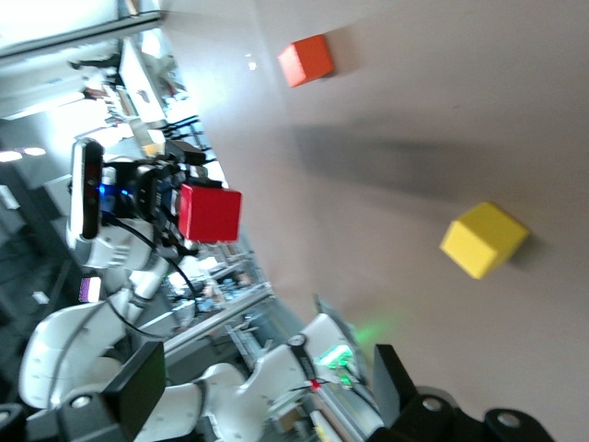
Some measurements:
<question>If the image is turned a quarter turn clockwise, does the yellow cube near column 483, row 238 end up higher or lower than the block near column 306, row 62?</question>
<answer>Lower.</answer>
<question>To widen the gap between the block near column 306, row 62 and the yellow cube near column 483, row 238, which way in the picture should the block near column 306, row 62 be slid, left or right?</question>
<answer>Left.</answer>
